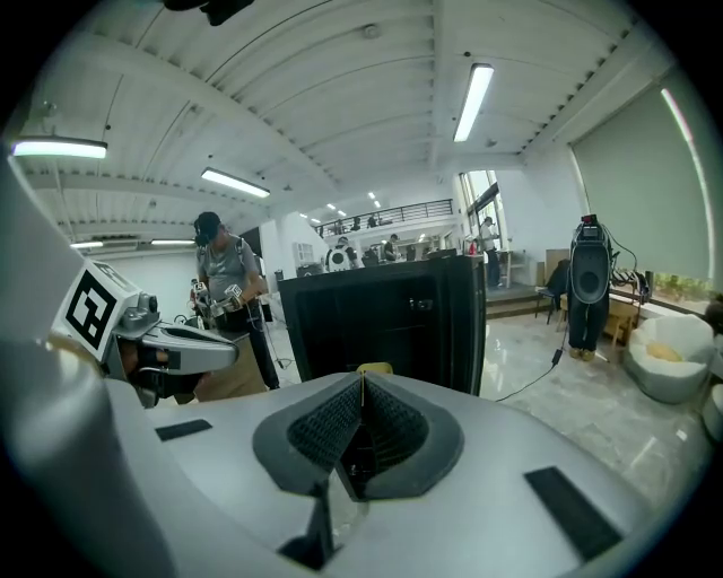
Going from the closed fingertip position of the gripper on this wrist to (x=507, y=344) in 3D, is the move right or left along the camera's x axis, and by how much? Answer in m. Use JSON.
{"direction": "right", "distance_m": 1.679}

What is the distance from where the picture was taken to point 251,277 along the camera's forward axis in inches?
47.61

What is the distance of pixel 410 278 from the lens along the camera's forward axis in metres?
0.349

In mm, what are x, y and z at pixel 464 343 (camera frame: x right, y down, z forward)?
(205, 114, 306)

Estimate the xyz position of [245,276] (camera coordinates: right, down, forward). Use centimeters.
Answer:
(-93.2, -9.2, 120.6)

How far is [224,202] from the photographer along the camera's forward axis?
2673 mm

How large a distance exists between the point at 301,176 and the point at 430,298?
331.8 centimetres

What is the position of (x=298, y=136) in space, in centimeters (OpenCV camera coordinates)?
(-83.3, -197.2, 171.5)

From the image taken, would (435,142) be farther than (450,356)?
Yes

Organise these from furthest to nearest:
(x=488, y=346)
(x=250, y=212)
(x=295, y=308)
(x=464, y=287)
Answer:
(x=250, y=212) → (x=488, y=346) → (x=295, y=308) → (x=464, y=287)

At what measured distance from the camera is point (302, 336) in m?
0.379

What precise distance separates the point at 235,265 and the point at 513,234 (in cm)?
469.4

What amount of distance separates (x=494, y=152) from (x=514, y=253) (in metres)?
2.045

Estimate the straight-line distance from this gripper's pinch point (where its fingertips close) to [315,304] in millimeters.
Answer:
332

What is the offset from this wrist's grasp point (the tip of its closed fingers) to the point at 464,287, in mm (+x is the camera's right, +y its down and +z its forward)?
(197, -53, 186)

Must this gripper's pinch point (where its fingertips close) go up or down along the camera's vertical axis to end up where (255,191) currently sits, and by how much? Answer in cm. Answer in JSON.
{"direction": "up", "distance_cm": 157.8}

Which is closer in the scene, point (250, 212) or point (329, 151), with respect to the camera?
point (329, 151)

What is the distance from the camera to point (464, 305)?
0.975 feet

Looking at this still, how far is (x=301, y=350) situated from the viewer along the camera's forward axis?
380 mm

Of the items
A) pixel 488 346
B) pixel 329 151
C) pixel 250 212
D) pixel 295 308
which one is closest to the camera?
pixel 295 308

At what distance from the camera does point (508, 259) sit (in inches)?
112.29

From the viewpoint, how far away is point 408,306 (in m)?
0.421

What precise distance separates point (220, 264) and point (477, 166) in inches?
161.34

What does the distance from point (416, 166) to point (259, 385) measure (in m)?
3.933

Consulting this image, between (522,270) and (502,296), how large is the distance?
0.891 m

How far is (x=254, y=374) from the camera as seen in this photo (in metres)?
1.053

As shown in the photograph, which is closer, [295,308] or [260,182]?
[295,308]
